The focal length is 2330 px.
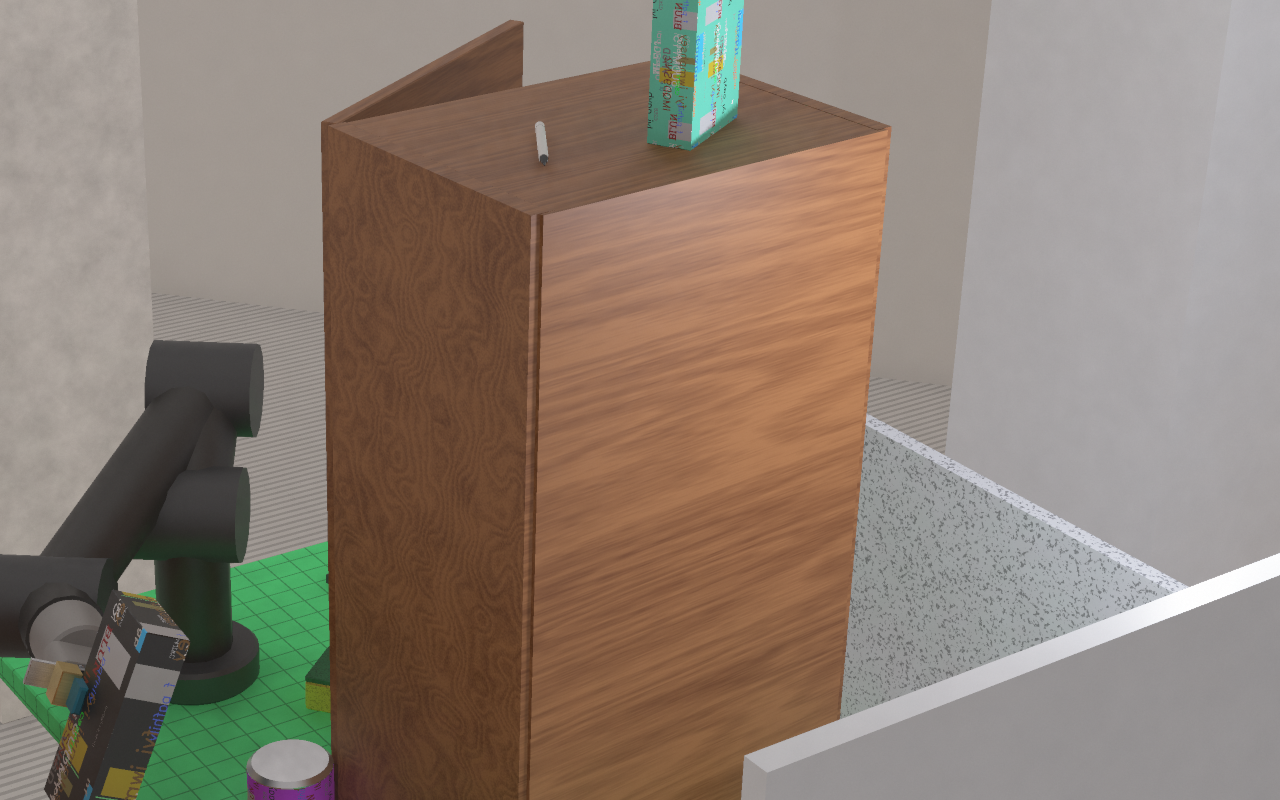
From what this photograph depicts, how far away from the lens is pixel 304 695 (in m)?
2.301

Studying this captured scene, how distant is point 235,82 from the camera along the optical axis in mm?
5350

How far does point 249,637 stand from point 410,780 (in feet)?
1.526

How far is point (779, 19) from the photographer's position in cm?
503.3

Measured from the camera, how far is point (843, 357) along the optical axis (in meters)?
1.878

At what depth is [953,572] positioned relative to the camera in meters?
2.318

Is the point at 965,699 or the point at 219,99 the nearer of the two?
the point at 965,699

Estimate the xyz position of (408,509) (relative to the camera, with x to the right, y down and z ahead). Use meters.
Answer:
(-0.181, 0.085, 1.818)

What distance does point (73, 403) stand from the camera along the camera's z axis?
370.9 centimetres

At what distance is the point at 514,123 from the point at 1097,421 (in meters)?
1.247

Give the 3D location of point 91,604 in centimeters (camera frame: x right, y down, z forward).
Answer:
(-48.6, 18.1, 206.7)

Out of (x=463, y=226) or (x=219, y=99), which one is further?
(x=219, y=99)

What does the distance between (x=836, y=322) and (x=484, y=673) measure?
1.290ft

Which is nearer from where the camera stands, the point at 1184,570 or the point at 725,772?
the point at 725,772

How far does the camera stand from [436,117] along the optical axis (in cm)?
180.3

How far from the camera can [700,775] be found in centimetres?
193.7

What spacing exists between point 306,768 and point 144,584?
200.3cm
